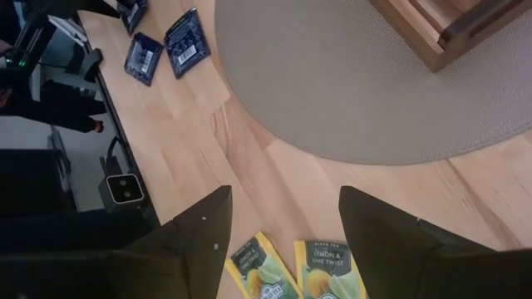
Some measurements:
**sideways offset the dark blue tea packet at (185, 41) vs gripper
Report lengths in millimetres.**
left 115

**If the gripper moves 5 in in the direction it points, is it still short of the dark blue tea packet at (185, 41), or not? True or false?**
True

